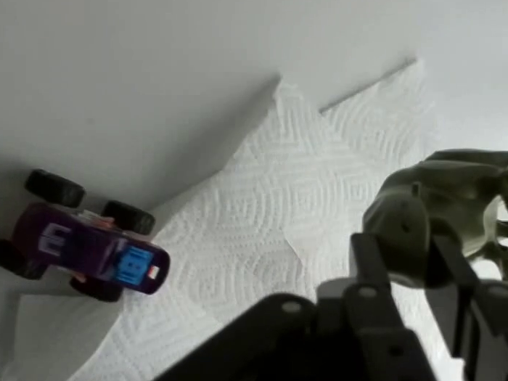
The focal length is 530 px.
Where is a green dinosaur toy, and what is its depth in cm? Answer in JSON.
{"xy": [438, 199], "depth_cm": 17.1}
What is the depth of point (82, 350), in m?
0.265
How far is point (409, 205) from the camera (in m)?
0.163
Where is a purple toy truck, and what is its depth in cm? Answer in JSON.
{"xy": [87, 242], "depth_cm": 25.7}
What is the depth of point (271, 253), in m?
0.348
